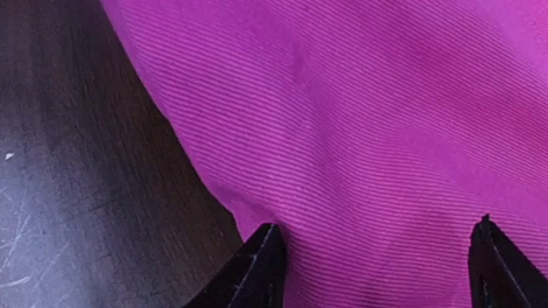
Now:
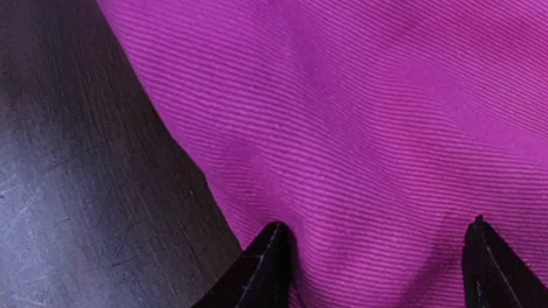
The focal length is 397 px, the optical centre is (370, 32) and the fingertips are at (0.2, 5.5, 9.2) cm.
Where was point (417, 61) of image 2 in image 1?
[416, 128]
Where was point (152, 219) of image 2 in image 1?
[186, 256]
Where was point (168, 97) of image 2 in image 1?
[208, 160]
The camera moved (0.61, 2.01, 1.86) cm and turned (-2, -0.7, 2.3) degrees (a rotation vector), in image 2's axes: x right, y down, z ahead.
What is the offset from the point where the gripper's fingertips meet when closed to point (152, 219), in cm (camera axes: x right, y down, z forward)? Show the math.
Same point in image 1: (186, 256)
Lens distortion: large, but it mostly cancels out here
Without the rotation = (186, 256) rotated by (2, 0.7, -2.3) degrees = (204, 244)
Disparity in x = 204 - 152 = 52 px
Pixels from centre = 204 - 370 = -166 px
Depth = (focal length * move right - pixels from centre * move ahead) / disparity = (397 * 0.61 - (-166) * 1.86) / 52 = (242.17 - (-308.76)) / 52 = 550.93 / 52 = 10.6 cm
Right of the camera ~ -7.2 cm
Down from the camera ~ 6.1 cm
Offset = (right, down, depth) - fingertips = (-7.2, 6.1, 10.6) - (0.2, 5.5, 9.2) = (-7.4, 0.6, 1.4) cm
Between the fingers? no
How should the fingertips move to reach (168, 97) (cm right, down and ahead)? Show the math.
Same point in image 1: (208, 160)
Lens distortion: too large to triangulate
Estimated depth ~ 9.0 cm
Right of the camera ~ -5.1 cm
Down from the camera ~ 1.6 cm
Offset = (right, down, depth) - fingertips = (-5.1, 1.6, 9.0) - (0.2, 5.5, 9.2) = (-5.3, -3.9, -0.2) cm
Between the fingers? no
